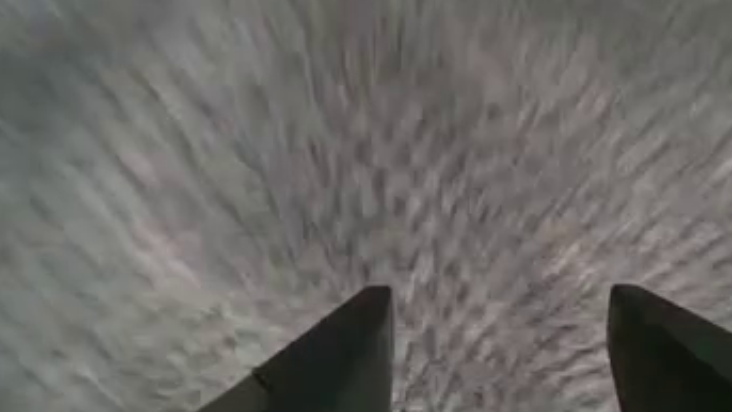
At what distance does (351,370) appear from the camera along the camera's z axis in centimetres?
7.6

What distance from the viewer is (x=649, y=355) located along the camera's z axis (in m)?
0.086

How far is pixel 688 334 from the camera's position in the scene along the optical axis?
0.082 m

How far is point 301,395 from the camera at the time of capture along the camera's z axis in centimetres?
7.0

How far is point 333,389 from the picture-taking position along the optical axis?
2.82 inches

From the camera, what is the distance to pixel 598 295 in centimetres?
16.7
